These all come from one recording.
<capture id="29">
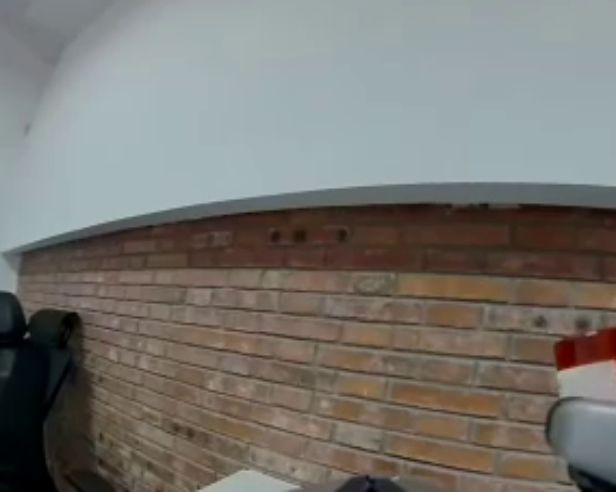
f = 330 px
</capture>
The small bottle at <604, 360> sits 9.2 centimetres from the camera.
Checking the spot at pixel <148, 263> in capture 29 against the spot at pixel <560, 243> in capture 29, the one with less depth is the spot at pixel <560, 243> in capture 29.
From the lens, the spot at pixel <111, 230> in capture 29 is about 125.8 centimetres away.
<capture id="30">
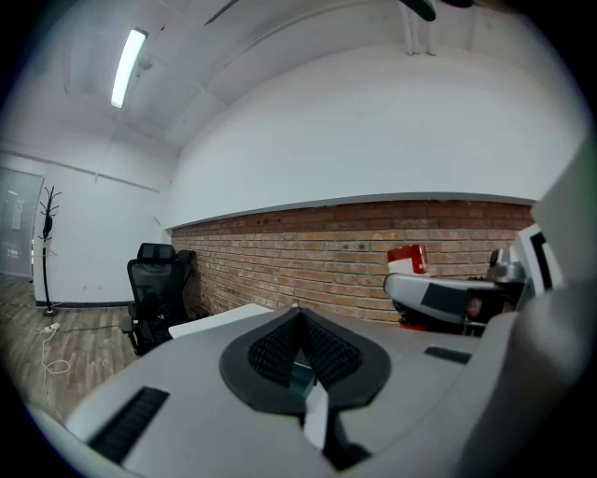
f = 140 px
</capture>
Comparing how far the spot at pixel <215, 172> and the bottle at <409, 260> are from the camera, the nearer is the bottle at <409, 260>.
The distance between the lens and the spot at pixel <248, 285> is 104.2 centimetres.
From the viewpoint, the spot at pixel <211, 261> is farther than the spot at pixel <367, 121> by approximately 73.8 centimetres.
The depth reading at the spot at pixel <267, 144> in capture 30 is 92.1 centimetres.
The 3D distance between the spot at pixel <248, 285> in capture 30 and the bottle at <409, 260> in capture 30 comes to 110.3 centimetres.
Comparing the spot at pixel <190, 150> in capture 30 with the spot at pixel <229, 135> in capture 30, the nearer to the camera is the spot at pixel <229, 135> in capture 30.
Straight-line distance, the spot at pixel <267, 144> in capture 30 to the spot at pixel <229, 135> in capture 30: 71.3 centimetres.
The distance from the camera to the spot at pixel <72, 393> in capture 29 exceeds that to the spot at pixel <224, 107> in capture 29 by 40.0 centimetres.
